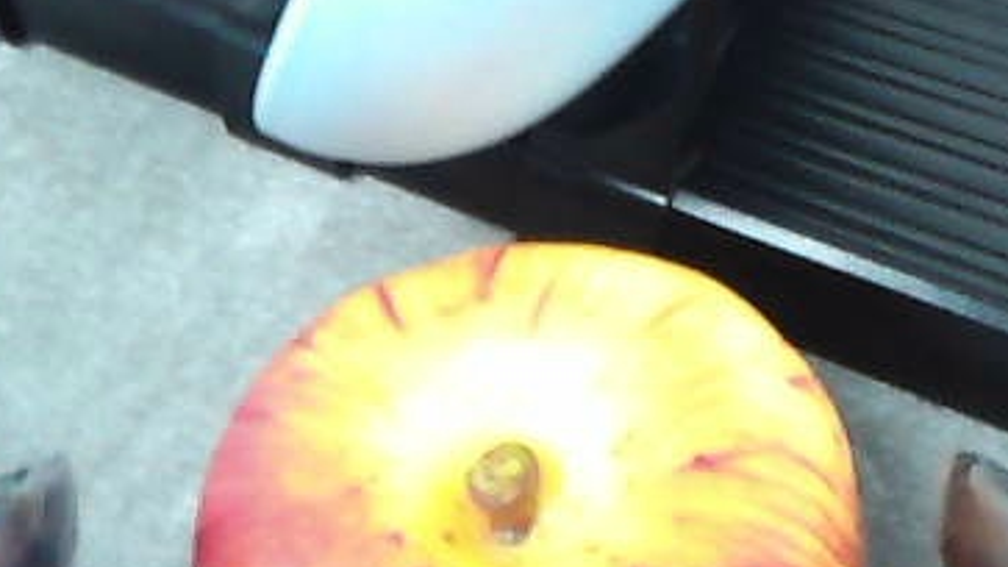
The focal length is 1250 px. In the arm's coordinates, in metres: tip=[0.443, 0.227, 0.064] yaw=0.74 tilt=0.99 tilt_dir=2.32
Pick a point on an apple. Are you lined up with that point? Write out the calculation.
Apple: pixel (528, 554)
Spot straight below the gripper: (515, 488)
Gap right in the image ≈ 0.002 m
Gap up in the image ≈ -0.017 m
Image right, in the arm's axes = (cos(yaw), sin(yaw)) = (cos(0.74), sin(0.74)) = (0.738, 0.674)
Image up, in the arm's axes = (-sin(yaw), cos(yaw)) = (-0.674, 0.738)
Move = gap right × image right + gap up × image up = 0.002 × (0.738, 0.674) + (-0.017) × (-0.674, 0.738) = (0.013, -0.011) m
Target = tip + move = (0.443, 0.227) + (0.013, -0.011) = (0.456, 0.216) m
Length of the move = √(0.013² + (-0.011)²) = 0.017 m
Lined up (within 0.02 m)? 0.017 < 0.02, so yes
